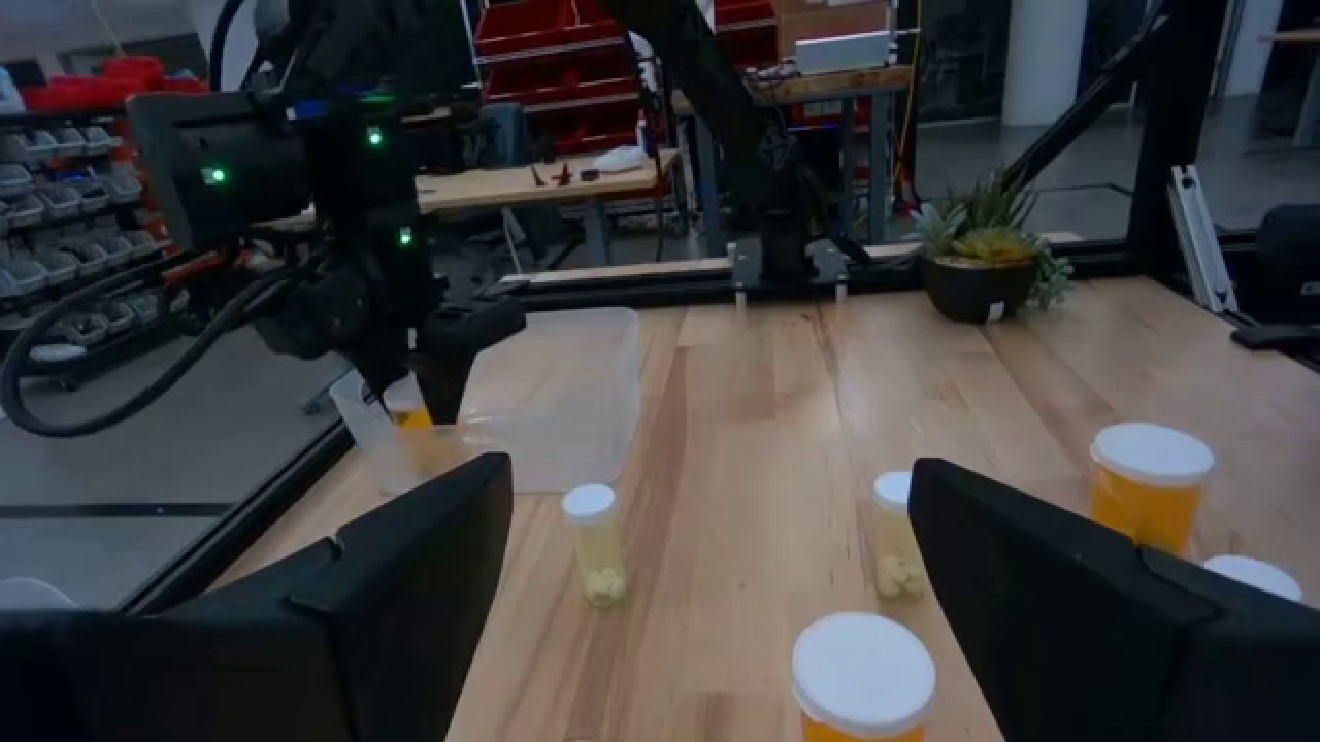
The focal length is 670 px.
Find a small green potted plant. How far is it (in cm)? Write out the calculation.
Position in the image: (993, 268)
Edges: (963, 197), (1014, 314)
Apparent span = sqrt((1014 - 963)^2 + (314 - 197)^2) = 128 px
Real span ≈ 11.9 cm
Depth = focal length * real span / apparent span = 670 * 11.9 / 128 = 62.3 cm
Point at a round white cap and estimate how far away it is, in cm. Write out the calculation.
Position in the image: (588, 501)
Edges: (562, 504), (613, 504)
Apparent span = 613 - 562 = 51 px
Real span ≈ 2.5 cm
Depth = focal length * real span / apparent span = 670 * 2.5 / 51 = 32.8 cm
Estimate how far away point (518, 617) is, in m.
0.347
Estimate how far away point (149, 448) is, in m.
2.749
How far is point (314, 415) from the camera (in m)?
2.858
